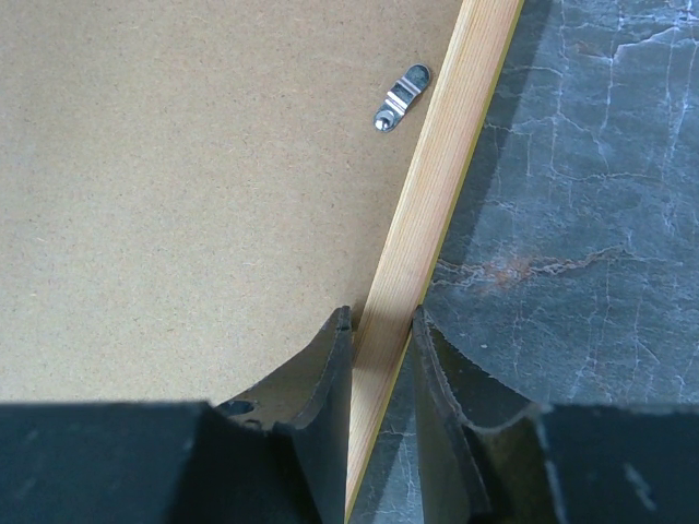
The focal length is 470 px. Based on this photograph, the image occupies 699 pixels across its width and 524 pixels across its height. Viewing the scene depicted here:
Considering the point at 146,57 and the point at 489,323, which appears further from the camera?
the point at 146,57

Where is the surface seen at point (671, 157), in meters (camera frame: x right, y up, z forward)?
(0.098, 0.032, 0.135)

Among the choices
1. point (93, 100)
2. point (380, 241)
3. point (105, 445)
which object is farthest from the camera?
point (93, 100)

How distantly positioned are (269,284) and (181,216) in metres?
0.041

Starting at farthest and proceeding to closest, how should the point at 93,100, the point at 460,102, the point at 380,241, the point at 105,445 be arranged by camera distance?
the point at 93,100 > the point at 380,241 > the point at 460,102 > the point at 105,445

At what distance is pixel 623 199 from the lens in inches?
5.49

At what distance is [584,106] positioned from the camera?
140mm

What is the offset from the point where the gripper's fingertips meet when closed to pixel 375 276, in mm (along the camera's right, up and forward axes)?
(-3, 13, 0)

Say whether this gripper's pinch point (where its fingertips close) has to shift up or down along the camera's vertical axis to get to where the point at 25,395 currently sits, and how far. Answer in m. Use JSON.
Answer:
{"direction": "down", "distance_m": 0.037}

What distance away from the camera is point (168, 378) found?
185 mm

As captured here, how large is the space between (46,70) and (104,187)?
50 millimetres

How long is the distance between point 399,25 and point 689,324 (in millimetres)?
132

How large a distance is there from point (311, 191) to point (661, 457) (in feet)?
0.474

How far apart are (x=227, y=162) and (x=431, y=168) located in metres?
0.075

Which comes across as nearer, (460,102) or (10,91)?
(460,102)

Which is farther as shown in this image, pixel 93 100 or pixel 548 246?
pixel 93 100

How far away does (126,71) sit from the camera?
0.585 feet

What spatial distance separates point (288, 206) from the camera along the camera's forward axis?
0.168 m

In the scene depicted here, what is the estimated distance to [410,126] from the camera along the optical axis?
6.05 inches

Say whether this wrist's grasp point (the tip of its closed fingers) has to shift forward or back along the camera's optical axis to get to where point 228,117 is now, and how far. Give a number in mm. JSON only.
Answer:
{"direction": "forward", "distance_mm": 21}

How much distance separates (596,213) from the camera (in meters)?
0.142

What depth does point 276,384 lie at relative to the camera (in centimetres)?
8.7

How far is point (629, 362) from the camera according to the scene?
0.143 m

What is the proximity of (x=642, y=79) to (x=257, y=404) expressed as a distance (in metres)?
0.142

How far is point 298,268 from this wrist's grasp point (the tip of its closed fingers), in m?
0.038

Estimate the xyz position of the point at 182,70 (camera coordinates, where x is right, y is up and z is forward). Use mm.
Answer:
(-59, 69, 173)

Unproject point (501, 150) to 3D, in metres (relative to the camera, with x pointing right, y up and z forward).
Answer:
(0.049, 0.036, 0.148)
